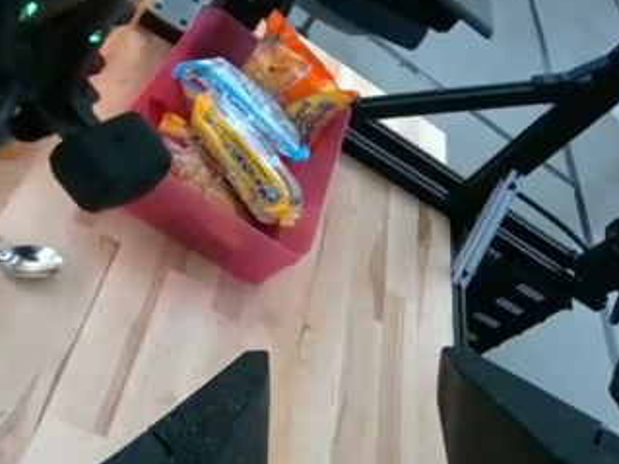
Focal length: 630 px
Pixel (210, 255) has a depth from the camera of 21.5 in.
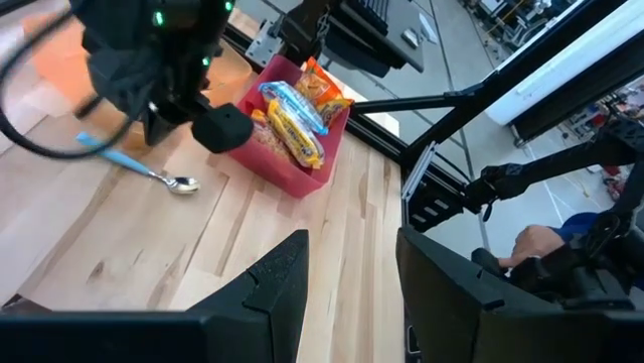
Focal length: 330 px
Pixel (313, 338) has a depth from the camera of 17.6 in.
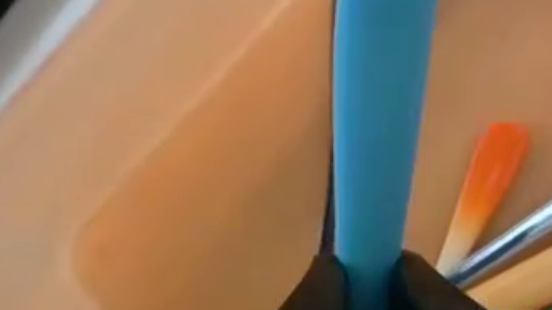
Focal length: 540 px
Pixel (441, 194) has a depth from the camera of 7.5 in.
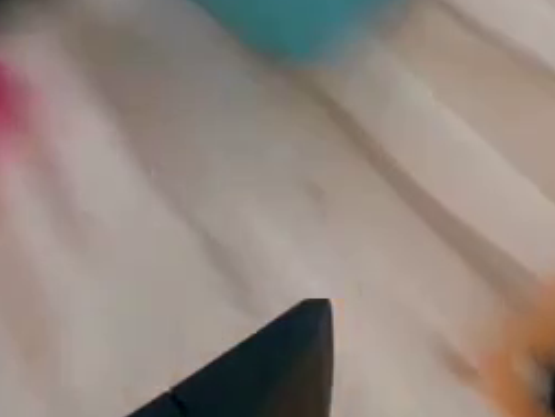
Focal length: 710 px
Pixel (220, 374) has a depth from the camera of 3.2 in.
